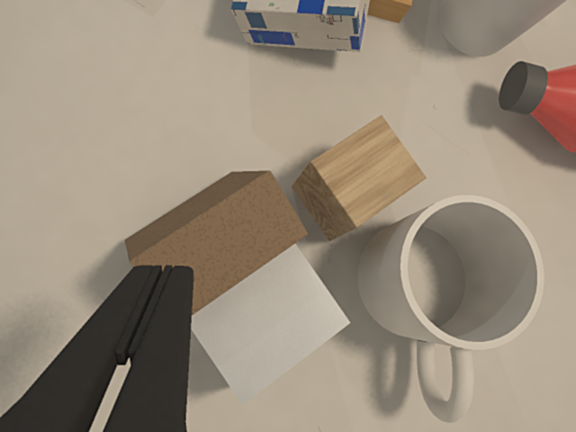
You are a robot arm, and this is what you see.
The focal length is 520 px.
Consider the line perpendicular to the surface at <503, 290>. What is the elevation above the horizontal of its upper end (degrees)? 1
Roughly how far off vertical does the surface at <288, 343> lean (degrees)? 90
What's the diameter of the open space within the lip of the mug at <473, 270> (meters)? 0.066
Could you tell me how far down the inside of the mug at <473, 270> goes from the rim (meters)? 0.068
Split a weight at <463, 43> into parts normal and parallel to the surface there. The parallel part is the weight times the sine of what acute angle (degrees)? 86
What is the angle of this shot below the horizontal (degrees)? 76
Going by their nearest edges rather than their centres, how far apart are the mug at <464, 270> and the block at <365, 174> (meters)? 0.011
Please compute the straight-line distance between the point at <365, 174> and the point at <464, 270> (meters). 0.103
